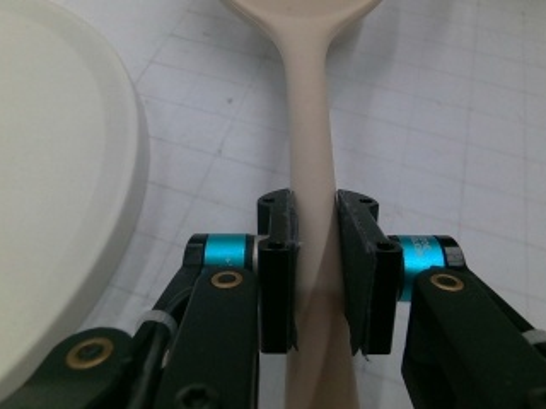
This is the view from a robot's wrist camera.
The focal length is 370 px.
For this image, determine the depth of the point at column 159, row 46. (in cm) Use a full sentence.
Measured from the camera, the point at column 159, row 46 is 17.5 cm away.
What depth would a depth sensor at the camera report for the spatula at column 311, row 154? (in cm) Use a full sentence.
The spatula at column 311, row 154 lies at roughly 9.7 cm from the camera.
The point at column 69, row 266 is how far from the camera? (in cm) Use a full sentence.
The point at column 69, row 266 lies at roughly 11.3 cm from the camera.
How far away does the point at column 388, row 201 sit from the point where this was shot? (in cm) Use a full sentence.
In camera coordinates, the point at column 388, row 201 has a depth of 13.8 cm.
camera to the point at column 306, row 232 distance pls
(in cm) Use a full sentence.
From where the picture was taken, the point at column 306, row 232 is about 9.3 cm away.
